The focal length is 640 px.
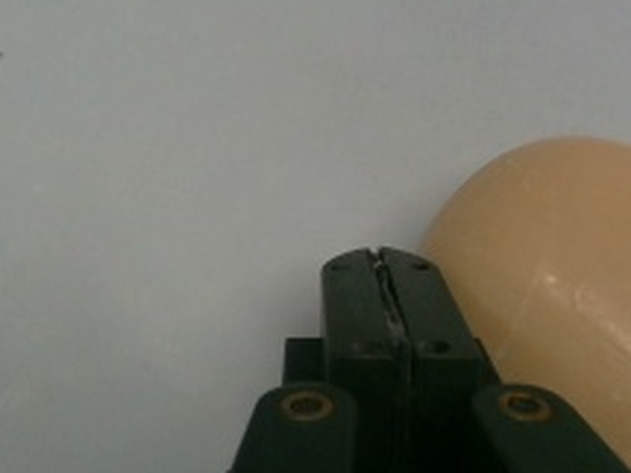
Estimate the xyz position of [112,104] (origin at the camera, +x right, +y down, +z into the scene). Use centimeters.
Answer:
(-4.5, -2.9, 14.3)

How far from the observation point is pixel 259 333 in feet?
0.392

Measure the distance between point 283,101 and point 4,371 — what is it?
0.078m

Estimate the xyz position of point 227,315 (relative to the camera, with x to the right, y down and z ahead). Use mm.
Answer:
(-17, 15, 121)

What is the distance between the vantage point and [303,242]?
0.127 metres

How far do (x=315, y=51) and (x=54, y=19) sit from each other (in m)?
0.064

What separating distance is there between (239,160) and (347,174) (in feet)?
0.076

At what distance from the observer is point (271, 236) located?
0.420 ft

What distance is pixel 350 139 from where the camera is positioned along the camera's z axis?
0.137m

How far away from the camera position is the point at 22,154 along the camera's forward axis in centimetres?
13.9

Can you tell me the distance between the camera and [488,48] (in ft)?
0.476

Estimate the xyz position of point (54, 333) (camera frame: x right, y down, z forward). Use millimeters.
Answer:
(-50, 19, 121)

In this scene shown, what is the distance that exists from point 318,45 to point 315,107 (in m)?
0.017

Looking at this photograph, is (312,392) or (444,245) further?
(444,245)

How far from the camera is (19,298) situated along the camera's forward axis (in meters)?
0.125

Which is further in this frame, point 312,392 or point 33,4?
point 33,4

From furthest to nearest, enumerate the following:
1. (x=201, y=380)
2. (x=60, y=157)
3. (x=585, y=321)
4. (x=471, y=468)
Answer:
(x=60, y=157) → (x=201, y=380) → (x=585, y=321) → (x=471, y=468)

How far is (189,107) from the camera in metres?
0.142

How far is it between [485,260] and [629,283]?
0.021 m

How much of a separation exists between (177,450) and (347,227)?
0.174ft

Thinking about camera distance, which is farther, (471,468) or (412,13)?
(412,13)

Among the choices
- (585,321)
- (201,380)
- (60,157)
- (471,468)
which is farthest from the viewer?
(60,157)

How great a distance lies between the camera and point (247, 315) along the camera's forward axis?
0.121 m
